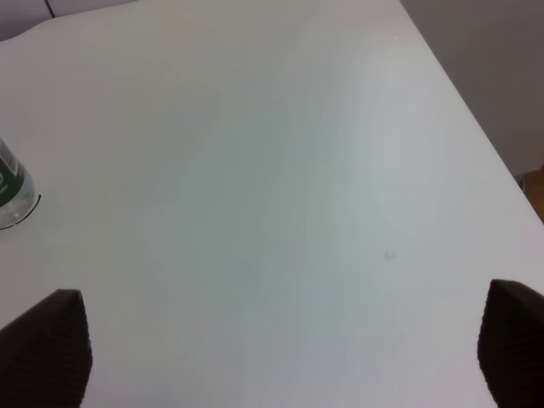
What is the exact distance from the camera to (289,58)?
535 millimetres

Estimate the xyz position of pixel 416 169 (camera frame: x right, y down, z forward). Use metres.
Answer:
(0.123, -0.032, 0.432)

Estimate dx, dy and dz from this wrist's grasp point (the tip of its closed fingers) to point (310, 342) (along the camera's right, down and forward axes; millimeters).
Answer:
(23, 61, 228)

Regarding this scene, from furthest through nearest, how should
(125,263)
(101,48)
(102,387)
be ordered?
(101,48), (125,263), (102,387)

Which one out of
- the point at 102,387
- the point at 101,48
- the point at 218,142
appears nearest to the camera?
the point at 102,387

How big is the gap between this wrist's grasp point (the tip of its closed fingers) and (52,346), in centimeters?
5.1

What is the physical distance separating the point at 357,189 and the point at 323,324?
0.402 feet

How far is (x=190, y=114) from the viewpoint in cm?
49.5

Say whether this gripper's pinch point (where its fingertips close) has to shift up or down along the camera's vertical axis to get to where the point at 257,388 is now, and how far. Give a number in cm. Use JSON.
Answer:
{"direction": "down", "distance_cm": 8.6}

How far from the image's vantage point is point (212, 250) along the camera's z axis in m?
0.400

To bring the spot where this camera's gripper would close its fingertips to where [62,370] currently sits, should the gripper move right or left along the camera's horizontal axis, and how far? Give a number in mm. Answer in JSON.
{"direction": "left", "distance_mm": 47}

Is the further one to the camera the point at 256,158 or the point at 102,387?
the point at 256,158

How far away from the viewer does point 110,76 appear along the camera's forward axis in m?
0.540

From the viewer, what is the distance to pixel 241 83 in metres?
0.517

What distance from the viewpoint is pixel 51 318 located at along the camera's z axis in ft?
0.333

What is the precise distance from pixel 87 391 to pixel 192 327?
0.255 ft

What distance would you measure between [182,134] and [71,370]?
0.386 metres

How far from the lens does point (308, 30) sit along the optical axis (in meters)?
0.562

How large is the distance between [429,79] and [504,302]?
428mm

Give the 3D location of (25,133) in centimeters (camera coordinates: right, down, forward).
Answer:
(-23.6, -7.1, 49.8)

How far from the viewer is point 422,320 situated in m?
0.352

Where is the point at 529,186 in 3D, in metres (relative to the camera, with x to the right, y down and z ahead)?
(0.590, -0.047, 1.174)

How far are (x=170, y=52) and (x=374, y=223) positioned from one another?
0.305 metres

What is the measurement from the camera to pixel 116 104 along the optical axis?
513 millimetres

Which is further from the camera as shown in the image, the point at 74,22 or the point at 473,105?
the point at 473,105

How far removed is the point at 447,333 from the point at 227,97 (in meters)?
0.299

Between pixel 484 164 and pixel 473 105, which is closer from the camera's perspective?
pixel 484 164
